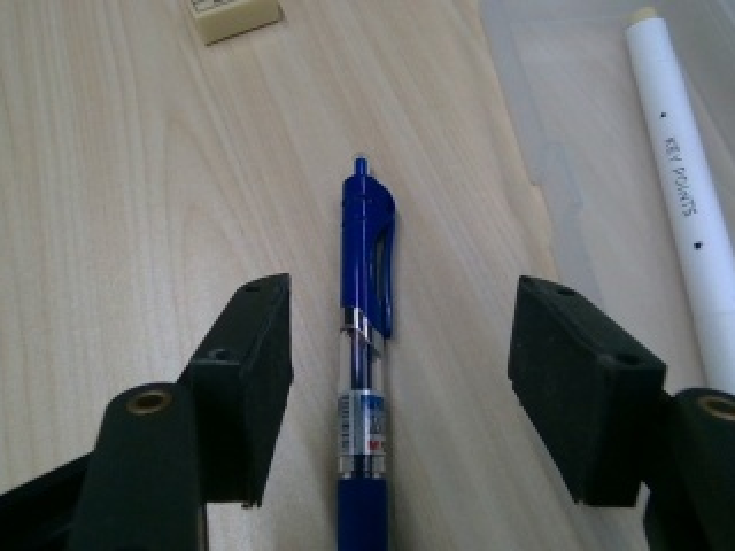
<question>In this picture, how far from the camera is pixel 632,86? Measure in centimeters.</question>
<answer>18.1</answer>
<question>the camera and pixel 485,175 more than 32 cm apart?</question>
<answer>No</answer>
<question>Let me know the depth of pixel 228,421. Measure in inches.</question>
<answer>2.7</answer>
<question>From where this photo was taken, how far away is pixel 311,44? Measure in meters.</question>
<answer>0.192</answer>
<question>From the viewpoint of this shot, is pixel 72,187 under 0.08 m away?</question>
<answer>No</answer>
